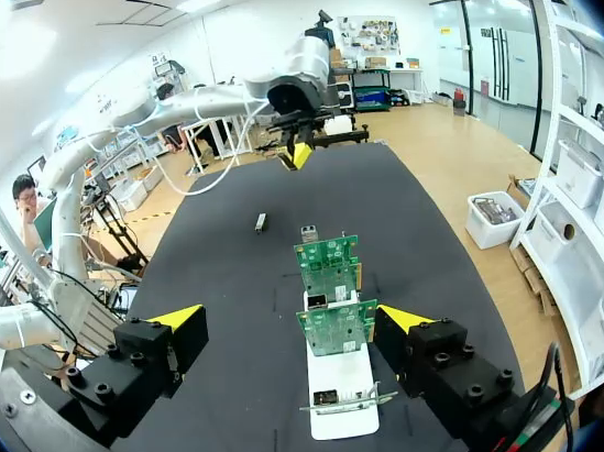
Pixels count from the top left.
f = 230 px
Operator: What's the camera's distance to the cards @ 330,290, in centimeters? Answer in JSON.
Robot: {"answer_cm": 28.1}
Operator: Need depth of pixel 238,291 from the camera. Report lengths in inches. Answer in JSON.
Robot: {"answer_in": 15.1}
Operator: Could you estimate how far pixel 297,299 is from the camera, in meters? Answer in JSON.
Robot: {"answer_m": 0.352}
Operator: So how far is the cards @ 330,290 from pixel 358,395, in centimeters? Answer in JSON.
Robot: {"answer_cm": 14.1}
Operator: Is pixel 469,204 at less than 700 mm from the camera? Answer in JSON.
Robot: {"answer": false}
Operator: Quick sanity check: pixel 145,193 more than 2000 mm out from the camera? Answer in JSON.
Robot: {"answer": true}
